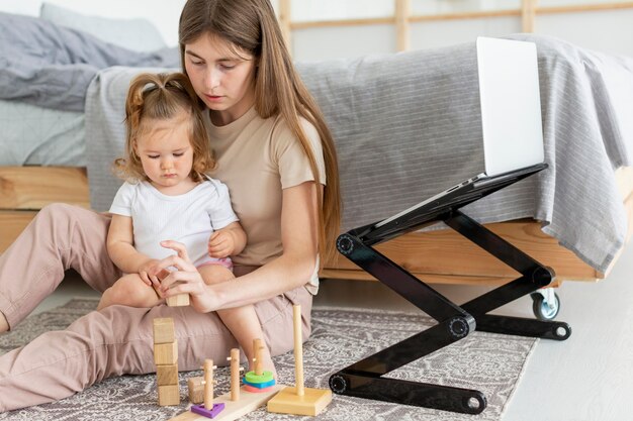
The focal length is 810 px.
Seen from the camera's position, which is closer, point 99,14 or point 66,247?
point 66,247

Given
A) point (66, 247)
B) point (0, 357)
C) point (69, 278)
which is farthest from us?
point (69, 278)

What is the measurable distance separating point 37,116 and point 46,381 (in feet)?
3.66

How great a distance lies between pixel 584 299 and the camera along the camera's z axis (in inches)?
83.1

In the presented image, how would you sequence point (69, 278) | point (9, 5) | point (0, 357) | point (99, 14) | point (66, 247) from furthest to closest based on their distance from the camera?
point (99, 14) > point (9, 5) > point (69, 278) > point (66, 247) > point (0, 357)

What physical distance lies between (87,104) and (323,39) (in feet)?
10.9

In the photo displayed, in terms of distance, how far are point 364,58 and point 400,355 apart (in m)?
0.86

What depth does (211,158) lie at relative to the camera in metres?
1.62

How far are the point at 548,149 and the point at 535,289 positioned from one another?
29cm

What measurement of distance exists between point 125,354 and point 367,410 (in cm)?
46

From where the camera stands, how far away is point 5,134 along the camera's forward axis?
2.31 metres

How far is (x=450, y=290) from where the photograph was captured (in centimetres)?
222

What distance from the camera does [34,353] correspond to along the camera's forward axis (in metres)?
1.36

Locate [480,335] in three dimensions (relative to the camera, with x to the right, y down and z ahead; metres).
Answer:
(0.36, 0.27, 1.76)

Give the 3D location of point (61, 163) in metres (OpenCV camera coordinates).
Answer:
(-0.71, -0.13, 2.24)

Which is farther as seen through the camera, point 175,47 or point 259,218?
point 175,47

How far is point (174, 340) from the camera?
1.34 meters

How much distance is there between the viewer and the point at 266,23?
4.95ft

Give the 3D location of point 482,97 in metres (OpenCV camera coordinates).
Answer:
(0.27, -0.18, 1.31)

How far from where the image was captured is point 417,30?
16.5 ft

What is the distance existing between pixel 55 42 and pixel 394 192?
161cm

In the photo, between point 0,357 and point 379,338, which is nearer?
point 0,357

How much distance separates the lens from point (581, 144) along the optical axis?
166cm
